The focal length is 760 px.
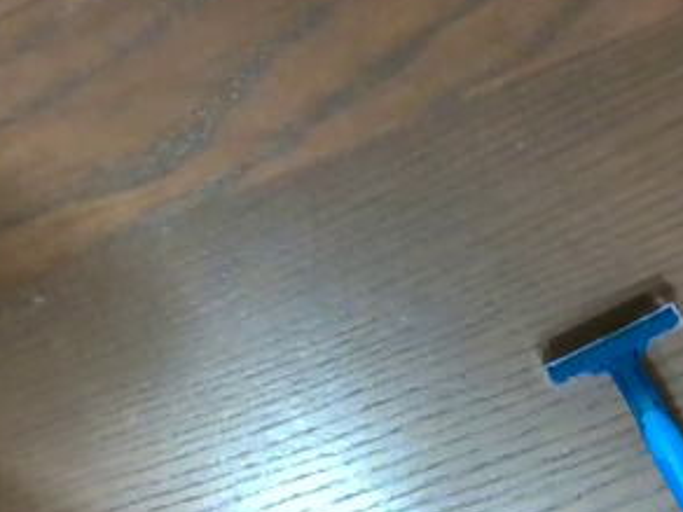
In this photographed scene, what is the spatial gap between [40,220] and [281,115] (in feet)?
0.287

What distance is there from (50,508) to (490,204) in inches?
7.36

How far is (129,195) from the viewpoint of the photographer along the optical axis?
0.791 feet

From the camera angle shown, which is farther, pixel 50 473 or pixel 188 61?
pixel 50 473

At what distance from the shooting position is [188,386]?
0.252 metres

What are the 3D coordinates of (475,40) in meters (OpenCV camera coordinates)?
(0.039, -0.062, 0.222)

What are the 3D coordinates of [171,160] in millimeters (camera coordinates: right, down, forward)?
(-54, -30, 238)

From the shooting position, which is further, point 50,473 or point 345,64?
point 50,473

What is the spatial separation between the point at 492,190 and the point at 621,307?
53 mm

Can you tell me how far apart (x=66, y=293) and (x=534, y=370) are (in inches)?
6.07

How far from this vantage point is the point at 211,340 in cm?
24.8

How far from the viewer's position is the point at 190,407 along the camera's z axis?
0.832 feet

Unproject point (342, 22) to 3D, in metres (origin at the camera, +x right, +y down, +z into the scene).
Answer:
(0.000, -0.069, 0.224)

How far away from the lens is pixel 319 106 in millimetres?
230

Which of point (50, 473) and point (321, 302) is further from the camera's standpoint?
point (50, 473)

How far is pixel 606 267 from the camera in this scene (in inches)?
9.11

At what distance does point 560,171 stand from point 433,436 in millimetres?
92

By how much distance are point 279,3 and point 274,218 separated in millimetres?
64

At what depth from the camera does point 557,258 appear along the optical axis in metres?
0.232

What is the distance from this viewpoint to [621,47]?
21.9 cm

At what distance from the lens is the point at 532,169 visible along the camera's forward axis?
0.228 metres
